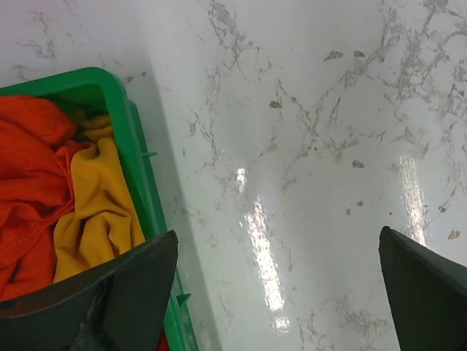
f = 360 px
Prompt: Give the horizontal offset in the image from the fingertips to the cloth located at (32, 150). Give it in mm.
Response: Left 163 millimetres

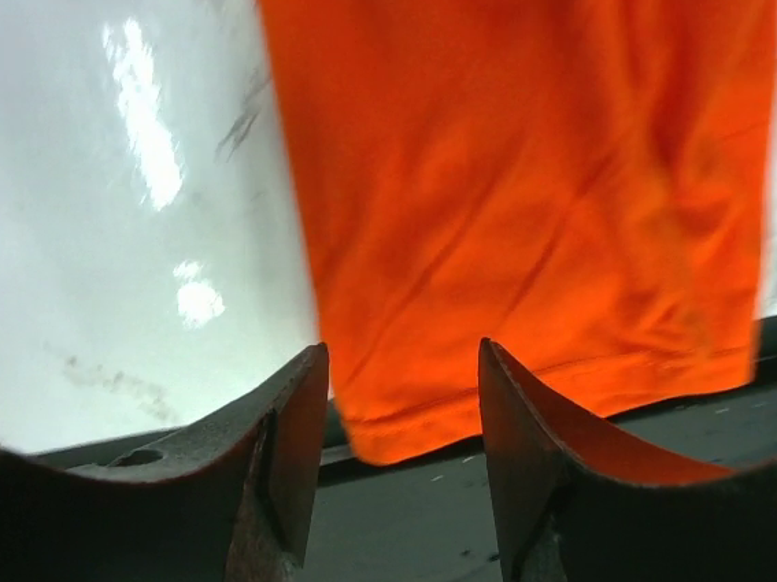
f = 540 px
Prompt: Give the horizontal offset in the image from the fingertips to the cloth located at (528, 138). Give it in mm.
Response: Right 38 millimetres

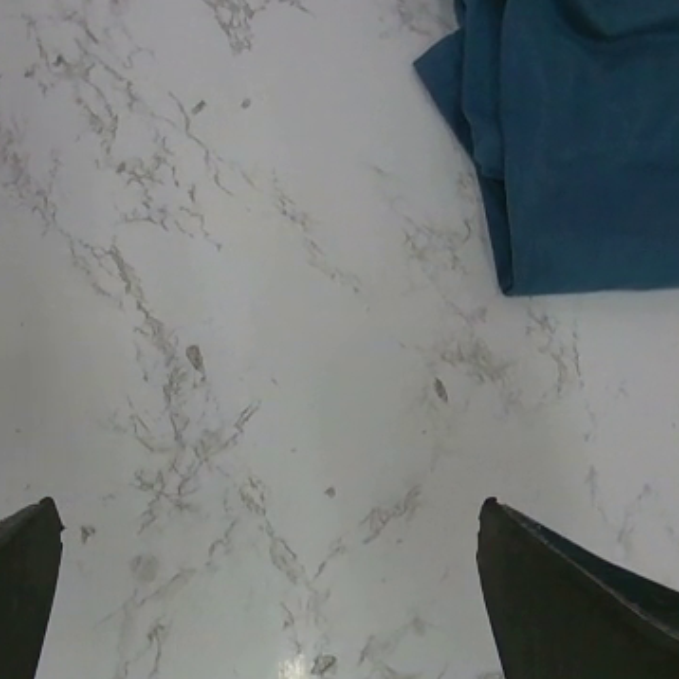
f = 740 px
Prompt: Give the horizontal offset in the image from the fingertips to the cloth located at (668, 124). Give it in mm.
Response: Right 232 millimetres

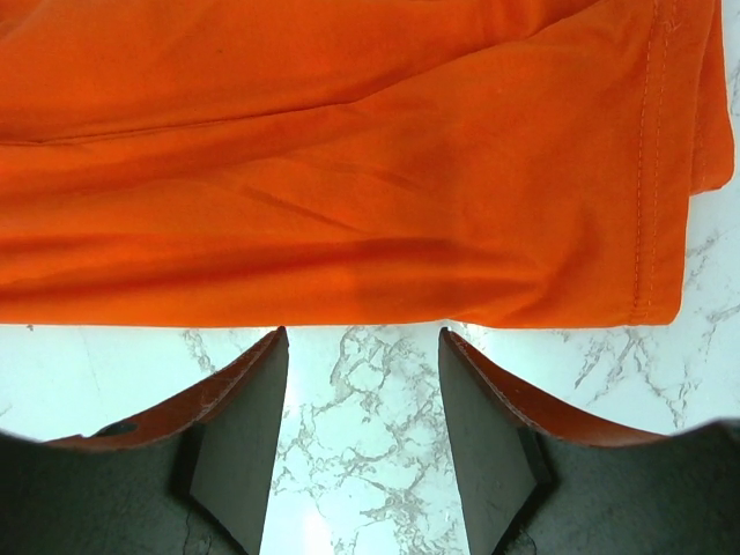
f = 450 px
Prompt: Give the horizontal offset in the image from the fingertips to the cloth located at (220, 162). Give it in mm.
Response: Left 61 millimetres

